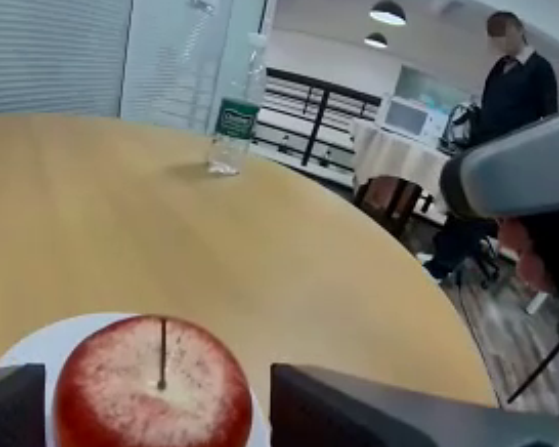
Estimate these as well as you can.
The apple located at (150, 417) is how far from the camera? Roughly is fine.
7 cm
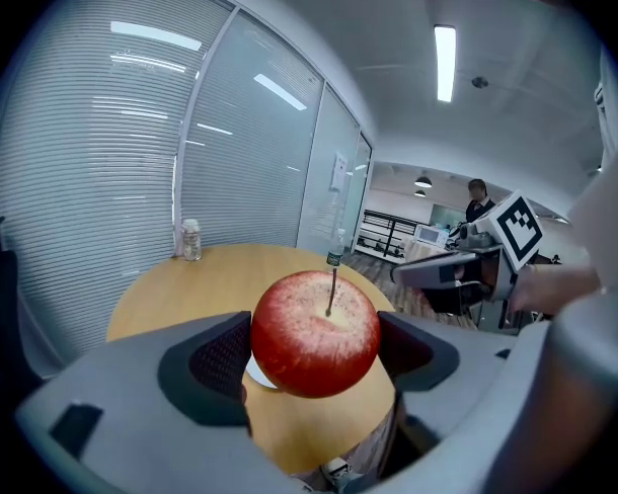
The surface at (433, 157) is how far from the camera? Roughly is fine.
225 cm
